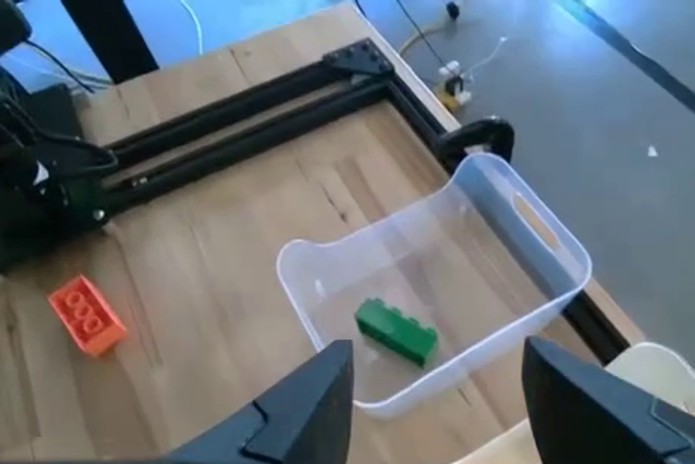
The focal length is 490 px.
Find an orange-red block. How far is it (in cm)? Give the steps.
Pixel: (82, 310)
Edge pixels: (68, 329), (106, 302)
Span in pixels = sqrt((106 - 68)^2 + (329 - 302)^2) = 47 px
Physical span: about 3.6 cm
Depth = focal length * physical span / span in pixels = 490 * 3.6 / 47 = 37.5 cm
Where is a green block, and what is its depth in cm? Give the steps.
Pixel: (392, 328)
Edge pixels: (359, 309), (432, 350)
Span in pixels = sqrt((432 - 359)^2 + (350 - 309)^2) = 84 px
Physical span: about 6.4 cm
Depth = focal length * physical span / span in pixels = 490 * 6.4 / 84 = 37.3 cm
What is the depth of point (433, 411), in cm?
37.6
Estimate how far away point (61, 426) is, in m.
0.38
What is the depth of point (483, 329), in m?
0.41
